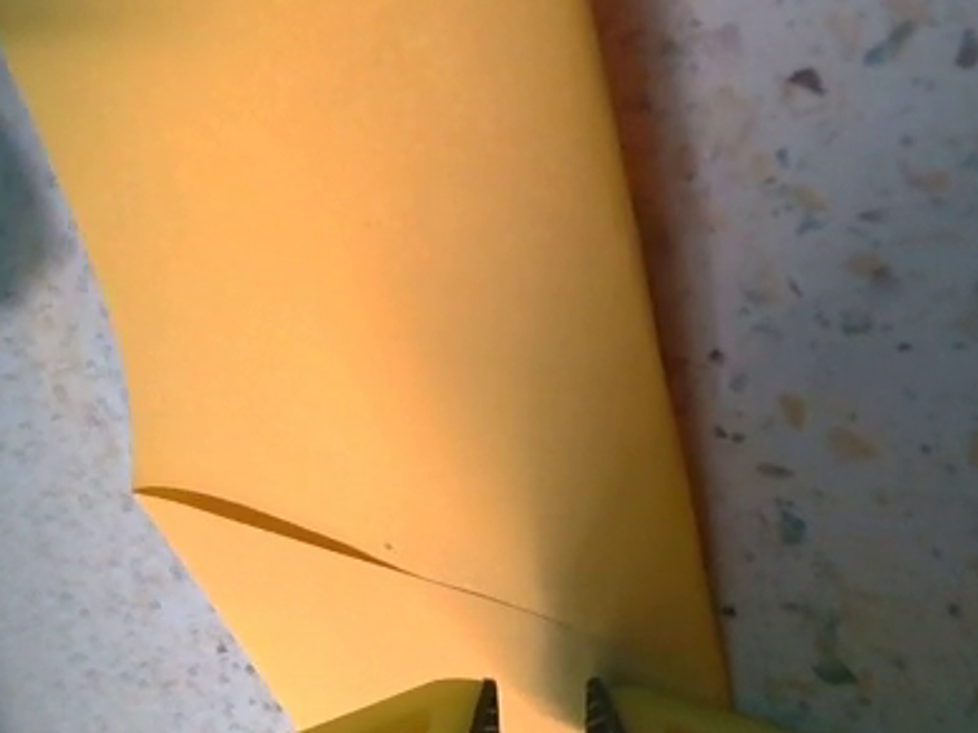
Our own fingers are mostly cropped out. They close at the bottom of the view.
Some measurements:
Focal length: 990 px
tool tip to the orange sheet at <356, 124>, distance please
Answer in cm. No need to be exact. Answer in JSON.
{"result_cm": 6}
